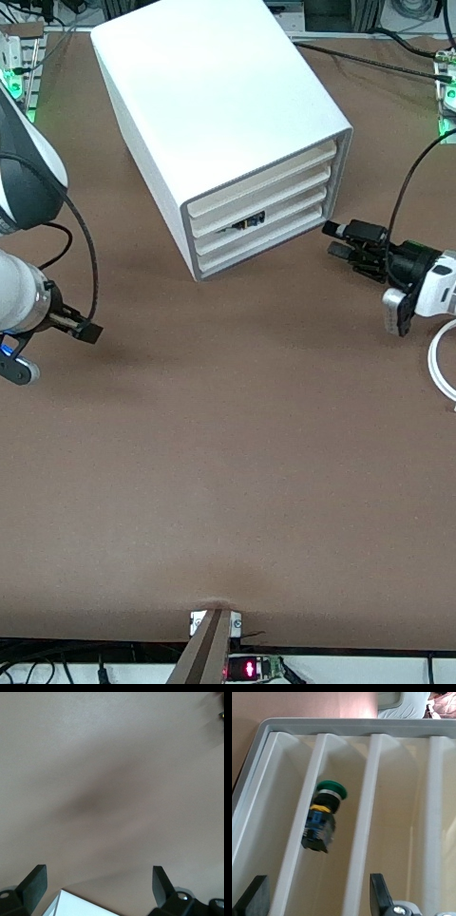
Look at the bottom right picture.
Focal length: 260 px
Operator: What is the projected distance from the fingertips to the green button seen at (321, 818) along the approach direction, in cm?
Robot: around 11.7 cm
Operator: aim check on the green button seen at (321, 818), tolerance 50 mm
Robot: yes
